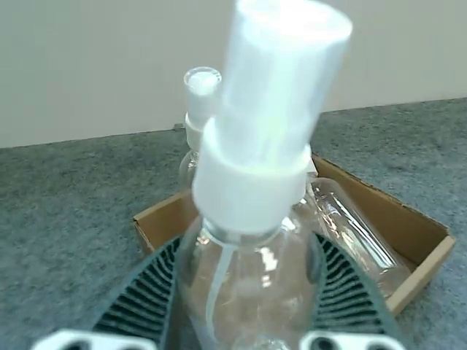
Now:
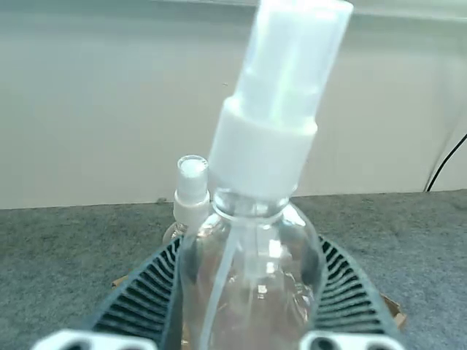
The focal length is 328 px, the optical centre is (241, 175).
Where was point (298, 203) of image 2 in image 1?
[324, 121]
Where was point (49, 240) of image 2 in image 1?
[69, 176]
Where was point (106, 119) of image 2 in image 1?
[104, 37]
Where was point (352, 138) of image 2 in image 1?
[391, 37]
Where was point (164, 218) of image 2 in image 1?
[182, 145]
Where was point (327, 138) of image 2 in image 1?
[361, 40]
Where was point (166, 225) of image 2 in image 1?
[184, 153]
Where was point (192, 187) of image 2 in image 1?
[204, 106]
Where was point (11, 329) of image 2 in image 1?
[41, 267]
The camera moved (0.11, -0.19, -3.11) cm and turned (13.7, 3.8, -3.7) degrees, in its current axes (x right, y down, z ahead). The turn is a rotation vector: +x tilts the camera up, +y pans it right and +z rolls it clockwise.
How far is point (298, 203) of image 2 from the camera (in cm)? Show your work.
Match in image 1: (324, 121)
Lens distortion: small
Without the rotation = (324, 121) rotated by (-13.7, -3.8, 3.7) degrees = (301, 205)
Parallax in x = 301 - 298 = 3 px, too small to triangulate
Depth by eye: about 44.0 cm
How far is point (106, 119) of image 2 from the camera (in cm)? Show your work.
Match in image 1: (104, 37)
Lens distortion: small
Without the rotation = (104, 37) rotated by (-13.7, -3.8, 3.7) degrees = (95, 111)
Parallax in x = 95 - 106 = -11 px
Pixels from centre = 95 - 241 = -146 px
Depth = (focal length * move right - pixels from centre * move ahead) / parallax = (328 * 0.11 - (-146) * (-3.11)) / (-11) = (36.08 - 454.06) / (-11) = -417.98 / (-11) = 38.0 cm
